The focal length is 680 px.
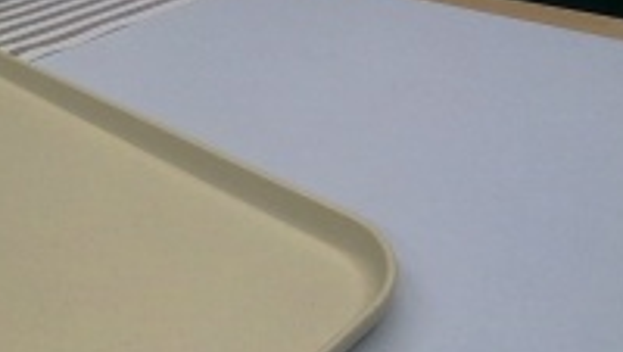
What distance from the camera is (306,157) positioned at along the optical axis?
308 millimetres

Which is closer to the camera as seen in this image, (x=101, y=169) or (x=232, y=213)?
(x=232, y=213)

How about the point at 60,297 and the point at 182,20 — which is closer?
the point at 60,297

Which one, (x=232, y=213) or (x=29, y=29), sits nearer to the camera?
(x=232, y=213)

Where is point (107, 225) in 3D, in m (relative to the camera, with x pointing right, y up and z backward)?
(-0.079, -0.019, -0.258)

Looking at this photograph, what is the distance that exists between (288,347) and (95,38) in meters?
0.295

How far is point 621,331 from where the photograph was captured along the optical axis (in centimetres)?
22.2

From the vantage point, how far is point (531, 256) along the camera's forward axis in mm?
253

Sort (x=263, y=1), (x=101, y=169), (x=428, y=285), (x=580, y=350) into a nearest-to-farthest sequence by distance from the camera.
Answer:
(x=580, y=350), (x=428, y=285), (x=101, y=169), (x=263, y=1)

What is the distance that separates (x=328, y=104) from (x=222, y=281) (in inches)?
5.81

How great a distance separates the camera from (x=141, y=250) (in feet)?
0.808

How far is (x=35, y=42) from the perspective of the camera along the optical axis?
1.394 ft

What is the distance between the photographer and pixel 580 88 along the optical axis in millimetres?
371

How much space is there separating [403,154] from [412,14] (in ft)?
0.629

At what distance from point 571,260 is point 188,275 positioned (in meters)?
0.137

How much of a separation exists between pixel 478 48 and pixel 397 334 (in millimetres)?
248

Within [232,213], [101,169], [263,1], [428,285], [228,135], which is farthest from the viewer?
[263,1]

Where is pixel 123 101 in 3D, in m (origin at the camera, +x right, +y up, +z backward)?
(-0.101, 0.040, -0.354)

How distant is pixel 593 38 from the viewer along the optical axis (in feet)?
1.414

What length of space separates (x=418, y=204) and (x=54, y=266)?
0.470 ft

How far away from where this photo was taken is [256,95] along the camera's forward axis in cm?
36.1

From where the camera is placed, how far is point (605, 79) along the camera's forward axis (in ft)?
1.250

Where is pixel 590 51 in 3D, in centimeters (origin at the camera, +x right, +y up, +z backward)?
(16.5, 7.4, -41.5)
